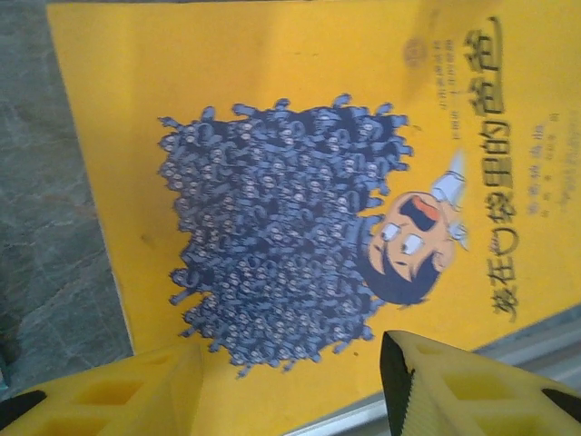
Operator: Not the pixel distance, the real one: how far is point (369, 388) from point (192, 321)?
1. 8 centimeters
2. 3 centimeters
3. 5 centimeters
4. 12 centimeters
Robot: 1.
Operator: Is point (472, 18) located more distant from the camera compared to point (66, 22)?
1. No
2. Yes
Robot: 2.
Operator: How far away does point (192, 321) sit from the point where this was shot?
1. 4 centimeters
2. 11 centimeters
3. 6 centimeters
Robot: 2.
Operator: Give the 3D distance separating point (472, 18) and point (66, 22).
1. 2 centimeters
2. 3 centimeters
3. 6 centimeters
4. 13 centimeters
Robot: 4.
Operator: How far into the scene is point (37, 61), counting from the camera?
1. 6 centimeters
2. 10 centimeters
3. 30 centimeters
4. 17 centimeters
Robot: 2.
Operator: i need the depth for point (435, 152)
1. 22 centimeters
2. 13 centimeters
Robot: 2.
